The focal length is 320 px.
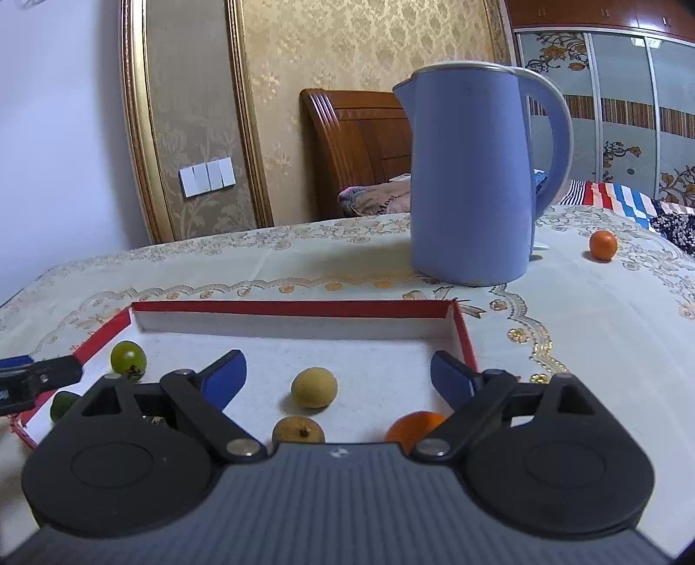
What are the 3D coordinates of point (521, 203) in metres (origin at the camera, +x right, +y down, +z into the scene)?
(0.194, -0.076, 0.297)

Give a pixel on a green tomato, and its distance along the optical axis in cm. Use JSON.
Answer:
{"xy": [127, 356], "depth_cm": 22.5}

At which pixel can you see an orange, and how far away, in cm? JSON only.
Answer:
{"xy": [412, 427], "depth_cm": 14.3}

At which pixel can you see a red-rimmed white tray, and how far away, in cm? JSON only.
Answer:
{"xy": [286, 308], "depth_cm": 26.3}

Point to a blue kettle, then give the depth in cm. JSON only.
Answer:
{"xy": [473, 174], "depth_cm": 29.0}

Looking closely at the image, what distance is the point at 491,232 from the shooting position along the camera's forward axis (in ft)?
0.99

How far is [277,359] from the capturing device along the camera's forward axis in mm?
247

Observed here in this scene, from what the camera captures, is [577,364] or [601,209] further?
[601,209]

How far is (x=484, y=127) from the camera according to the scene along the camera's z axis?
26.9cm

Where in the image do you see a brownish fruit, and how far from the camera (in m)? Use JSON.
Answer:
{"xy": [297, 429], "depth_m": 0.155}

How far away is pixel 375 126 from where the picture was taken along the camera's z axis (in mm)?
1259

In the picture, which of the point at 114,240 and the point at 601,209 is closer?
the point at 601,209

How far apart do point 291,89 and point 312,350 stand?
1.12 meters

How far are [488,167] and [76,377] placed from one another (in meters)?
0.40

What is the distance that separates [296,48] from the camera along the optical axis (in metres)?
1.03

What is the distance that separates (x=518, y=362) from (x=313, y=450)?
0.681ft

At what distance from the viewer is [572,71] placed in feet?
6.83

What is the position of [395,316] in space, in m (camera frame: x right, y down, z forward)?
(0.045, 0.032, 0.247)

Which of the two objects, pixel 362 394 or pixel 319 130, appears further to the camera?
pixel 319 130

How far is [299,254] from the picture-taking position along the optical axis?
0.45 m

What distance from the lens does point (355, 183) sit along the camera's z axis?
117.7 centimetres

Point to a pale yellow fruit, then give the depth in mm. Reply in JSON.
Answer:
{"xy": [313, 387], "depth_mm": 190}

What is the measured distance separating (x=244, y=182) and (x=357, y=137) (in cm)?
48.9
